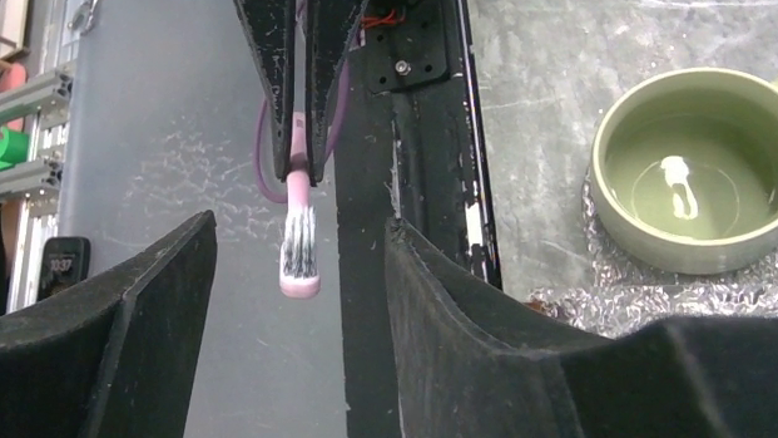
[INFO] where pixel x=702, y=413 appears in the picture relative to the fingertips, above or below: below
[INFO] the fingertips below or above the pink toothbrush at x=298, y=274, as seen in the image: above
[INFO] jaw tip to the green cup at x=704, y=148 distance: 30.4 cm
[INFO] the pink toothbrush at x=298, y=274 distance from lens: 12.8 cm
